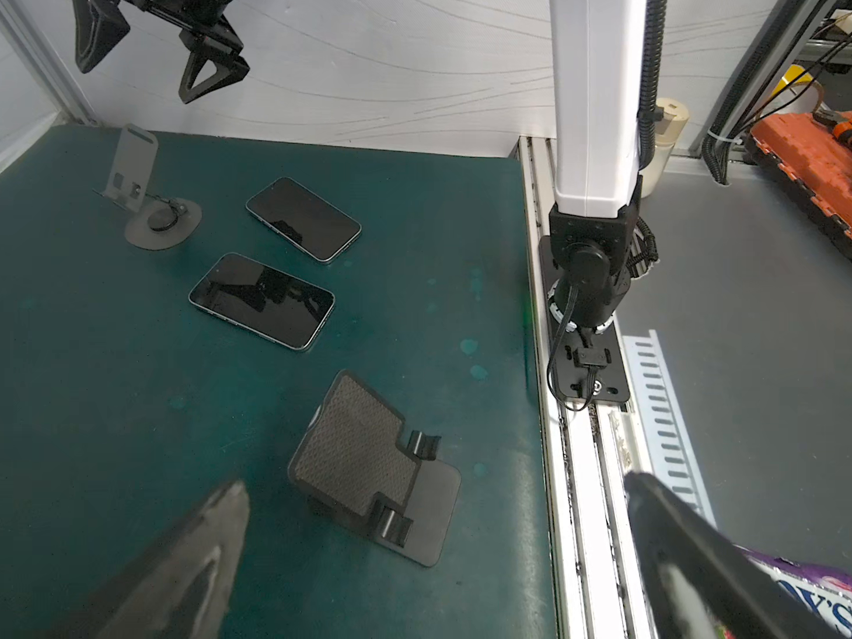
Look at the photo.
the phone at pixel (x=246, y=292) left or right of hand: Left
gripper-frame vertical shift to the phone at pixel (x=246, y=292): Down by 11.9 cm
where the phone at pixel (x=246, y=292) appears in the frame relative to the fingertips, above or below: Above
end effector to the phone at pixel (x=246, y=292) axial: 31.0 cm
